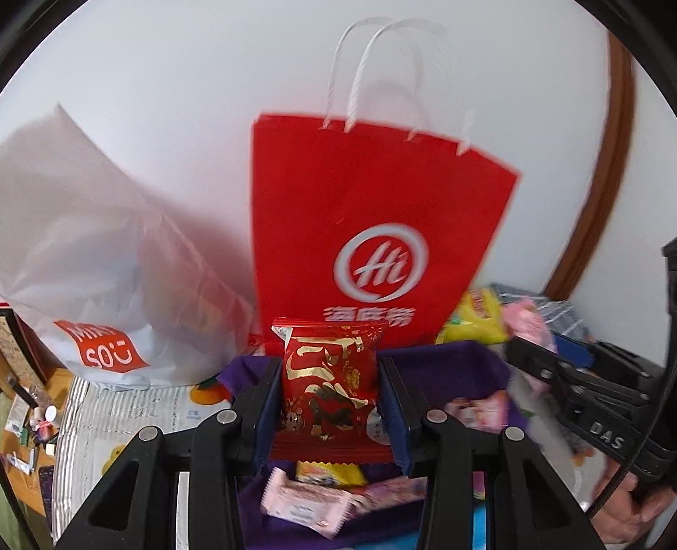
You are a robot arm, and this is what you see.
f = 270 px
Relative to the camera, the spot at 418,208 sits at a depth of 21 centimetres.
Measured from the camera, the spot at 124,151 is 22 centimetres away.
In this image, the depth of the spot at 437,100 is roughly 27 centimetres.
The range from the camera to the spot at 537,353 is 13 centimetres.
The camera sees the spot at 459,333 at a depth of 35 centimetres.
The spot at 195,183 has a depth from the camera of 27 centimetres.
